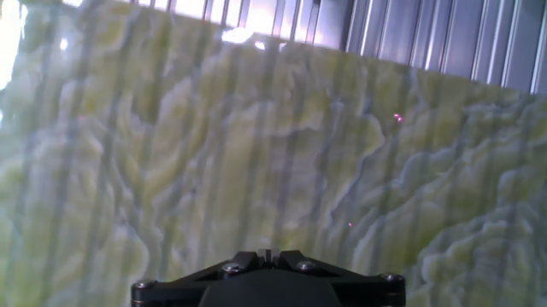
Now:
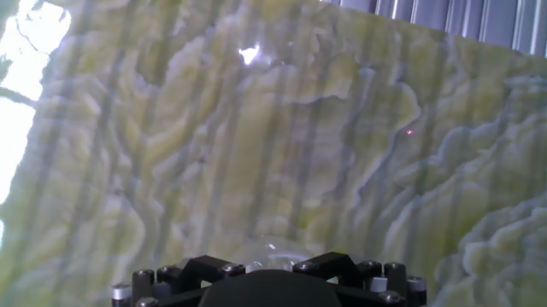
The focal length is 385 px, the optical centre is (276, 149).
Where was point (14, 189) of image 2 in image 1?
[35, 222]
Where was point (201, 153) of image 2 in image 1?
[193, 184]
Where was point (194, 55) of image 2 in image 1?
[183, 94]
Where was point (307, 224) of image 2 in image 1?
[286, 242]
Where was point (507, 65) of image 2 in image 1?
[465, 95]
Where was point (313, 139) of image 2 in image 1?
[290, 168]
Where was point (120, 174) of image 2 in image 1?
[124, 206]
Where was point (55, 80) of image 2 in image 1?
[61, 122]
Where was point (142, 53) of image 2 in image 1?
[137, 96]
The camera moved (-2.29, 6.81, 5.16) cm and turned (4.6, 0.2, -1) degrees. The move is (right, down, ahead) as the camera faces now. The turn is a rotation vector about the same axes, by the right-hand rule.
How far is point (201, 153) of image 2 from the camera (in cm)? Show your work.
In image 1: (193, 184)
Lens distortion: small
Corrected for the turn = (193, 184) rotated by (-4.6, -0.2, 1) degrees = (190, 214)
Parallax in y = 214 − 153 = 61 px
Pixels from centre = 214 − 149 = 65 px
Depth = (focal length × move down − pixels from centre × move ahead) / parallax = (385 × 6.81 − 65 × 5.16) / 61 = (2621.85 − 335.4) / 61 = 2286.45 / 61 = 37.5 cm
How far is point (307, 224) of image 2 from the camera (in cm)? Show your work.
In image 1: (286, 242)
Lens distortion: small
Corrected for the turn = (286, 242) rotated by (-4.6, -0.2, 1) degrees = (283, 276)
Parallax in y = 276 − 224 = 52 px
Pixels from centre = 276 − 149 = 127 px
Depth = (focal length × move down − pixels from centre × move ahead) / parallax = (385 × 6.81 − 127 × 5.16) / 52 = (2621.85 − 655.32) / 52 = 1966.53 / 52 = 37.8 cm
